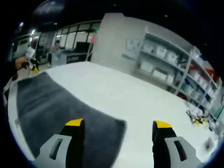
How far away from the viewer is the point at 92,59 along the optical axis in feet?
10.690

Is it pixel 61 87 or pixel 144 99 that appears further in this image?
pixel 144 99

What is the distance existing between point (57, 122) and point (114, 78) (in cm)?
59.2

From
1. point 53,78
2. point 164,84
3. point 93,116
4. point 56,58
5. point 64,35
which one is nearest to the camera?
point 93,116

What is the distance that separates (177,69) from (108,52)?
299.9 centimetres

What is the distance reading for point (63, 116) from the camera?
0.684 ft

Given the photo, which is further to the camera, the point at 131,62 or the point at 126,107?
the point at 131,62

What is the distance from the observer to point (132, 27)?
7.435 feet

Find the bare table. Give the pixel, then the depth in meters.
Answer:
(133,101), 0.440 meters

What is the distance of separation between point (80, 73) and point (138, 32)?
9.645ft

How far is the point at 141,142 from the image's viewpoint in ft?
0.674

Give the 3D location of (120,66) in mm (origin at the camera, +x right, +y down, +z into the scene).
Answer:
(184, -868, 3048)

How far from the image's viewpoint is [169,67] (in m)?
2.326

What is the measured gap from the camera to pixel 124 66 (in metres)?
2.999

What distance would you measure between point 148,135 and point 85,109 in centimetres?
28.3

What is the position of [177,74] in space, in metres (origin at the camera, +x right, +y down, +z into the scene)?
(2.492, -0.529, 2.251)

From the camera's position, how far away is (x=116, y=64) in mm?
3059

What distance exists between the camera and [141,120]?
313 mm
